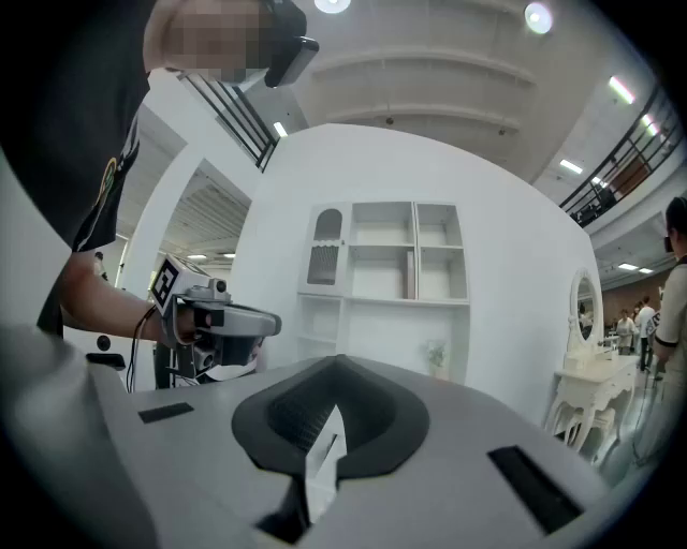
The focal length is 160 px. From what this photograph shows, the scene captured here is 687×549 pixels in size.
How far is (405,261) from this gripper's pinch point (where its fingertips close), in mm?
909

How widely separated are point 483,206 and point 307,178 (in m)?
1.56

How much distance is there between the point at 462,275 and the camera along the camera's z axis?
0.76m

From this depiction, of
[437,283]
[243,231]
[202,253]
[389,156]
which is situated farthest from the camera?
[202,253]

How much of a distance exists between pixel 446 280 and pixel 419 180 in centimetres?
84.1

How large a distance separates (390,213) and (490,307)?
860mm

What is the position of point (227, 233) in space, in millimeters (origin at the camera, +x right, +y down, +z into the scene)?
(-2223, -815, 2702)

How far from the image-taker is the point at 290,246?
129.7 centimetres

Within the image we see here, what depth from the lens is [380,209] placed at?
1043 mm

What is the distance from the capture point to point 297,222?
1.34m

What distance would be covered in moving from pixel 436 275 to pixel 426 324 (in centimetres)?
31.9

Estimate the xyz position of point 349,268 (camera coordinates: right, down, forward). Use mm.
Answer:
(44, -40, 973)

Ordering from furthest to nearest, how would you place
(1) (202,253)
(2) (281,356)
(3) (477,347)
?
(1) (202,253)
(2) (281,356)
(3) (477,347)

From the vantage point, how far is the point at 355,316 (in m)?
1.04

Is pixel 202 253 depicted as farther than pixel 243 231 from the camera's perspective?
Yes

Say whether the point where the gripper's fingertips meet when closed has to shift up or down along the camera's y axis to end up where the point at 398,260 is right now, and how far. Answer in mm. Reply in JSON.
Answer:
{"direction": "up", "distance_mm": 156}

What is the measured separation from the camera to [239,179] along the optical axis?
4.680 feet

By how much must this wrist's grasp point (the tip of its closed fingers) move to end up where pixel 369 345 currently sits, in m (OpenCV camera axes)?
(0.181, 0.393, 0.862)

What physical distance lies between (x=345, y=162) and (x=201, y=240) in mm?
3759

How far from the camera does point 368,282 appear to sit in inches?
42.79

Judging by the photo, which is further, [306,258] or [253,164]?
[253,164]

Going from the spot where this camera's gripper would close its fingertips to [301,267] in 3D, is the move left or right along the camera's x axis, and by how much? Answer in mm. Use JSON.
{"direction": "left", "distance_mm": 242}

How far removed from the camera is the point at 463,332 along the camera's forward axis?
2.303ft

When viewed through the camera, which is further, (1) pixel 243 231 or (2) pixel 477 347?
(1) pixel 243 231

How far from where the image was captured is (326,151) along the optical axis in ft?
5.02

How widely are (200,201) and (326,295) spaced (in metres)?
2.49

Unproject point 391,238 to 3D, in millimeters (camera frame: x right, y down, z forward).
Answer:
(354, -265, 1125)
